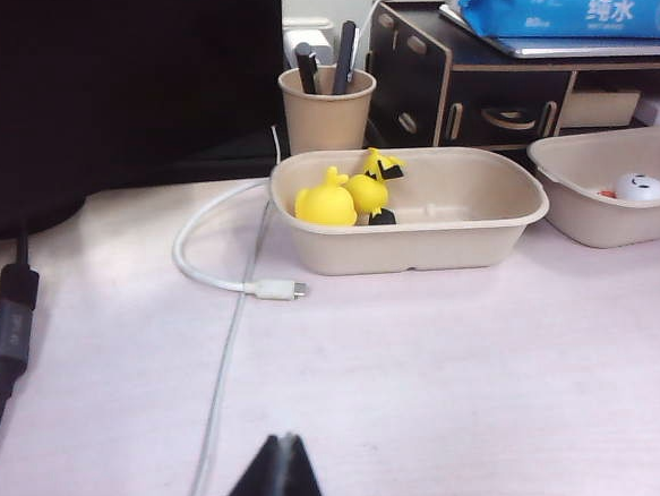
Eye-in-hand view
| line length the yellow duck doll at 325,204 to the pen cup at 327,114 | 0.08 m |
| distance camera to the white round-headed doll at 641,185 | 0.37 m |
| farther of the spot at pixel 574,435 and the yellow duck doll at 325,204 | The yellow duck doll at 325,204 |
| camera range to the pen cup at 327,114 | 0.37 m |
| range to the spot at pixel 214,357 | 0.28 m |
